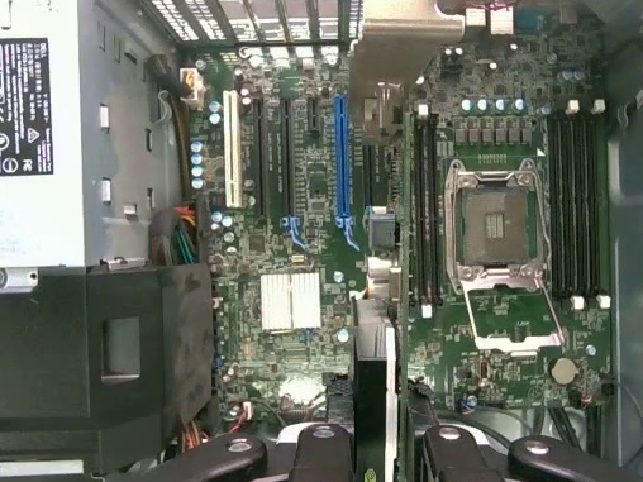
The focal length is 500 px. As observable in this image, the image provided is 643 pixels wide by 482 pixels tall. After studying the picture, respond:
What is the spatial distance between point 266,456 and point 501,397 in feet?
1.076

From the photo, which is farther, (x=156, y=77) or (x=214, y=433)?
(x=214, y=433)

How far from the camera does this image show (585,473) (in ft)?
0.283

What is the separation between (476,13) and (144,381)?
0.323 metres

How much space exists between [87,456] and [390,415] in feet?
0.614

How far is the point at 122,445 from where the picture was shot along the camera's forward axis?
0.256 meters

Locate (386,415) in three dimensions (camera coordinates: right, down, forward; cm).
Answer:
(1.7, 4.6, 13.0)

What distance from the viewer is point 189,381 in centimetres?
31.3

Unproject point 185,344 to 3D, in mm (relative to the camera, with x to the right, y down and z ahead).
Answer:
(-81, 63, 305)

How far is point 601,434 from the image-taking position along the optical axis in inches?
15.18

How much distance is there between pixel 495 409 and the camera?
0.346m

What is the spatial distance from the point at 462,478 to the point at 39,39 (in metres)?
0.260

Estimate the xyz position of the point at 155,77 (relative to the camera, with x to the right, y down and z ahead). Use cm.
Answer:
(-10.6, -10.4, 32.5)

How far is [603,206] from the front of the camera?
1.224 feet

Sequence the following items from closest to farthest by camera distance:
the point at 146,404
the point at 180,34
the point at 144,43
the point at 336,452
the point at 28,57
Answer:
the point at 336,452 < the point at 28,57 < the point at 146,404 < the point at 144,43 < the point at 180,34

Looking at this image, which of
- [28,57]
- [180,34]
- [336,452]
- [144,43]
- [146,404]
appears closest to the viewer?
[336,452]

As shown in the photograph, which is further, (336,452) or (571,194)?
(571,194)

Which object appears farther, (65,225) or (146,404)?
(146,404)

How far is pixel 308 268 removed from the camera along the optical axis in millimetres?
381

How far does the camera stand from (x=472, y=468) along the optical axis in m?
0.088

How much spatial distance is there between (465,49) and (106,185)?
10.82 inches

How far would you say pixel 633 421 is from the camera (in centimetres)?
35.0

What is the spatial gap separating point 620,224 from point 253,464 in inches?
14.36
